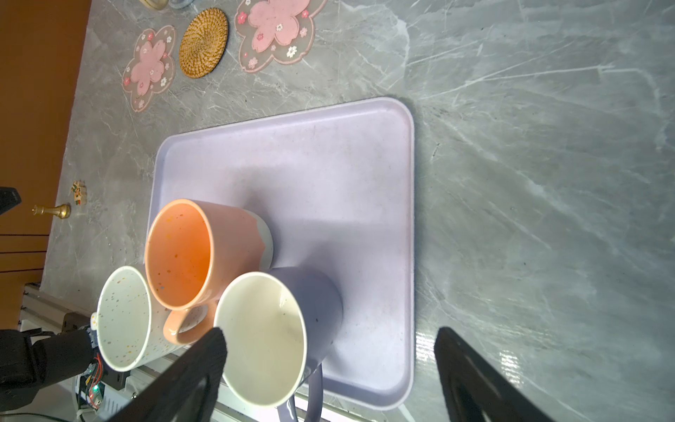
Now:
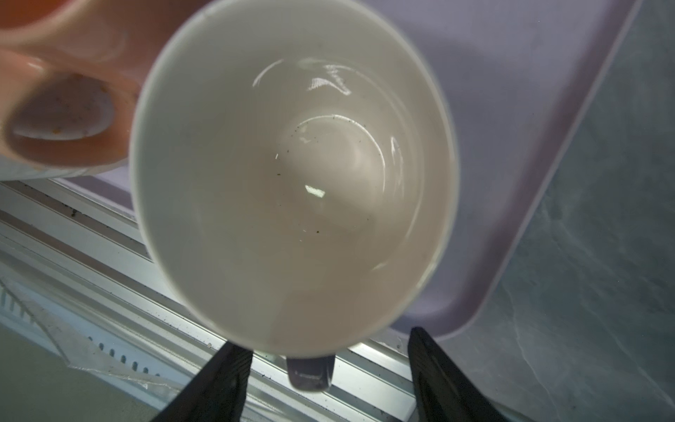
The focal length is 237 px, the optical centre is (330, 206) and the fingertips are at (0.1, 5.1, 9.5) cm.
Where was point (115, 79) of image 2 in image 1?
[208, 302]
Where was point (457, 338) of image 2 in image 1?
[393, 409]
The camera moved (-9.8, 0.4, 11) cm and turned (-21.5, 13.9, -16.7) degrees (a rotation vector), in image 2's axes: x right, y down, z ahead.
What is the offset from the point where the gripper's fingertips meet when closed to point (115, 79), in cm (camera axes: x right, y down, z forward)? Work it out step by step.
Match in image 1: (208, 302)
Lens distortion: small, but non-square pixels can throw off triangulation
Estimated depth ~ 8.2 cm
Right of the camera ~ -7.5 cm
Down from the camera ~ -4.1 cm
From the fingertips = (right, down, depth) - fingertips = (-7.5, -4.1, 8.2) - (0.1, 5.1, 9.5) = (-7.6, -9.2, -1.3) cm
Is that point where the fingertips would close? no
